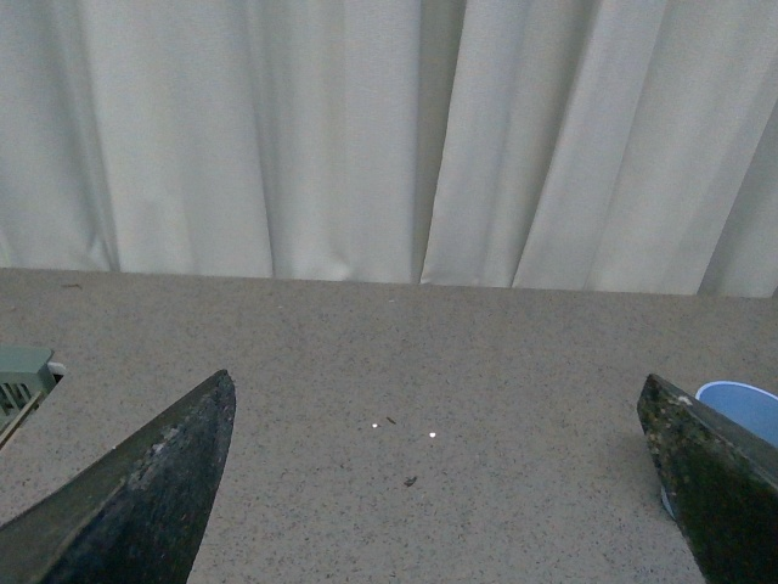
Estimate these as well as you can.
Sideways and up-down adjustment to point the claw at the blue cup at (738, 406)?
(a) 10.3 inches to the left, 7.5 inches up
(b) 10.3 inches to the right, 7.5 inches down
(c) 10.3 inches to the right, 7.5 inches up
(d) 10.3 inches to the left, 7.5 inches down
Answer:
(b)
